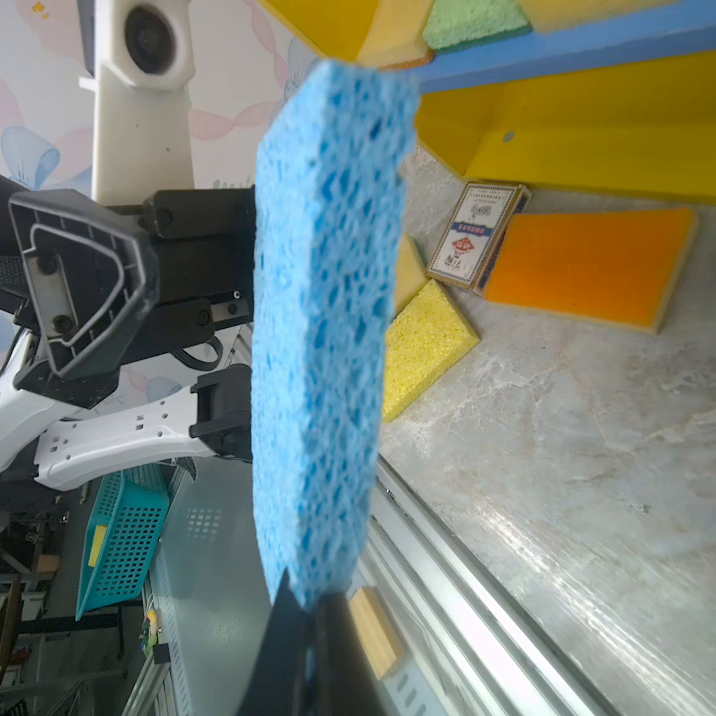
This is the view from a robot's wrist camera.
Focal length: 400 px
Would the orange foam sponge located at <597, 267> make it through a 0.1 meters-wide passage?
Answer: yep
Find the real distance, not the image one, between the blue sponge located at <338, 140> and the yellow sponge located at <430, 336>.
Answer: approx. 0.331 meters
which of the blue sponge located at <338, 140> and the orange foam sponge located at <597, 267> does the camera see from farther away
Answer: the orange foam sponge
